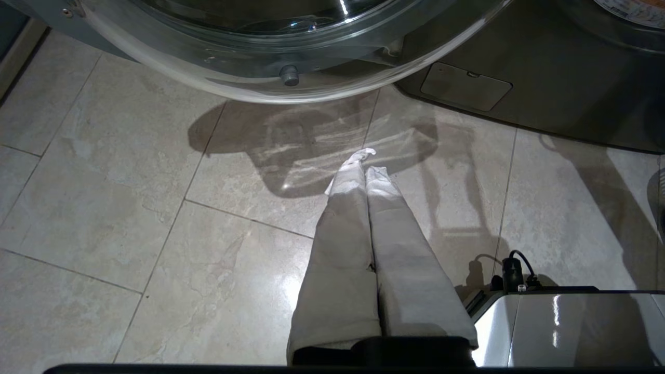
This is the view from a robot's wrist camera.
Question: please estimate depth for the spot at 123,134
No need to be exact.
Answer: 31 inches.

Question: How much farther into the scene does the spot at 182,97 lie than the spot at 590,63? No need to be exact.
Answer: 9 inches.

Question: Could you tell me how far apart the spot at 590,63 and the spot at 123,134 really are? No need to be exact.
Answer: 38 inches.

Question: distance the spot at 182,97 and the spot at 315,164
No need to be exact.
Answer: 14 inches.

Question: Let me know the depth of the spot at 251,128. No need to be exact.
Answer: 31 inches.

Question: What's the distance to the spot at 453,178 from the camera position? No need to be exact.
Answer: 30 inches.

